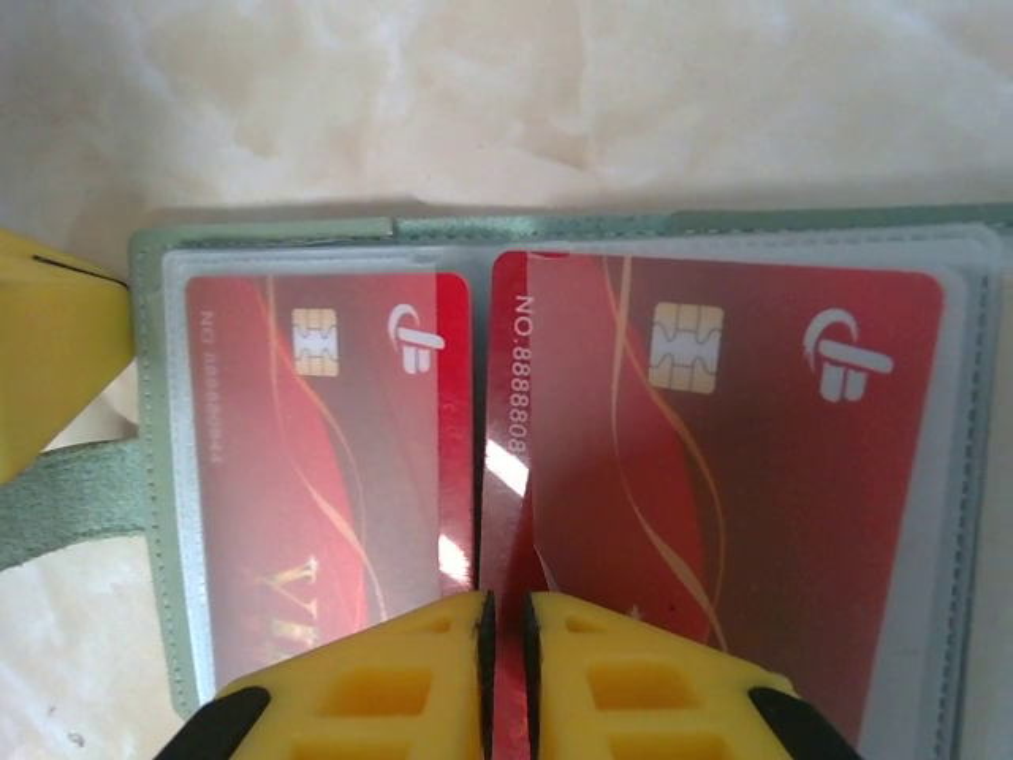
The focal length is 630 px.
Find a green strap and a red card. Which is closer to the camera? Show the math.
Green strap: pixel (79, 491), depth: about 13.2 cm
Red card: pixel (333, 379), depth: about 10.0 cm
Depths: 10.0 < 13.2
Closer to the camera: red card
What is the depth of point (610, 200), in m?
0.09
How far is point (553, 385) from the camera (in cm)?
8.6
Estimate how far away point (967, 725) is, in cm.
8.8
